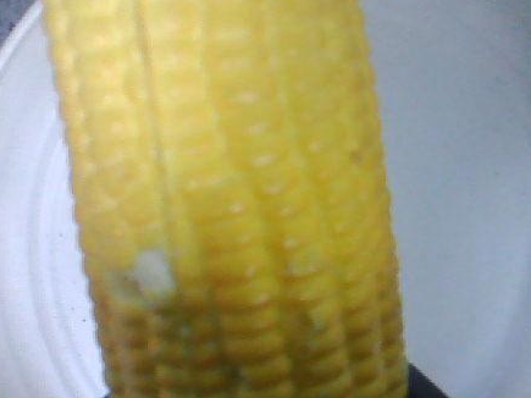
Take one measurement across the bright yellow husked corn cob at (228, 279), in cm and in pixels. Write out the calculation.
Actual size ≈ 4.4 cm
Edges: (93, 299), (395, 255)
Size in pixels = sqrt((395 - 93)^2 + (299 - 255)^2) = 305 px
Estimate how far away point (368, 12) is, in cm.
15.6
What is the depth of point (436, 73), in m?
0.154
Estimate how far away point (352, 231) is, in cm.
8.2
